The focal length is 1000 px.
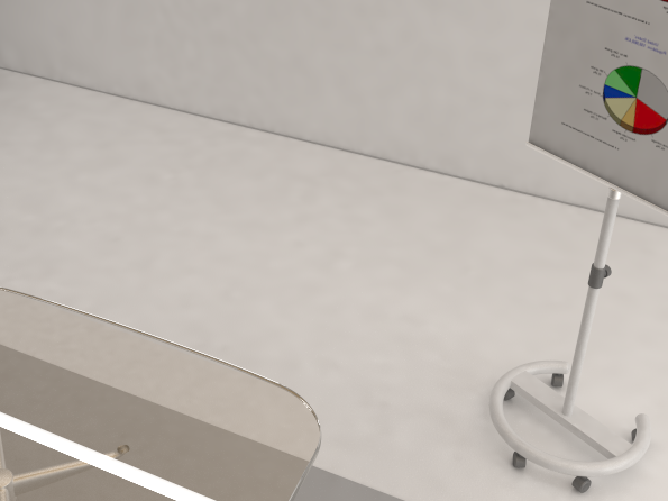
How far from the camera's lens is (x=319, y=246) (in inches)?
179

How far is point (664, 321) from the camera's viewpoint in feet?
13.8

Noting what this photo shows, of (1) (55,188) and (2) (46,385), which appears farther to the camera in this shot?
(1) (55,188)

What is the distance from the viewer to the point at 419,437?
360cm

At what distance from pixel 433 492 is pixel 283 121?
8.35 feet

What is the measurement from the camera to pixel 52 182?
492cm

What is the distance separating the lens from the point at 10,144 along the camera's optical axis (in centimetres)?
522

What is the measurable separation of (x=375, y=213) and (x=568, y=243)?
892 millimetres

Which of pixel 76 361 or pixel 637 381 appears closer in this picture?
pixel 76 361

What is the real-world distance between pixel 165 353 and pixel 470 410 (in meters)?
1.37

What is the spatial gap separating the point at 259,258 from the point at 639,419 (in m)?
1.72

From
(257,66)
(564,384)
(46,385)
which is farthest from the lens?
(257,66)

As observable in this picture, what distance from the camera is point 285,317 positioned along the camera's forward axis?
412 centimetres

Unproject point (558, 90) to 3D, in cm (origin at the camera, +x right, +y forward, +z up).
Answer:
(68, 308, 49)

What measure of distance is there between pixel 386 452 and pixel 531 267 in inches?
52.1

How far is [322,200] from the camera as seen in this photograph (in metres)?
4.87

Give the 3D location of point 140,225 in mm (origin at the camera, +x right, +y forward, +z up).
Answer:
(-908, 4633, 118)

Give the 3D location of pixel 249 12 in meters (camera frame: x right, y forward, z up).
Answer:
(-0.44, 5.09, 1.23)

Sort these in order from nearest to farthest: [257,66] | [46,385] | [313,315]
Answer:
[46,385]
[313,315]
[257,66]

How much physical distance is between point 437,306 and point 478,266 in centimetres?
36

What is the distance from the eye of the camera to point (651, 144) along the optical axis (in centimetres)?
289

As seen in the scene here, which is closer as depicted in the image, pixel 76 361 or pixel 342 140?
pixel 76 361

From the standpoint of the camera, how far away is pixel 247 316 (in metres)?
4.11
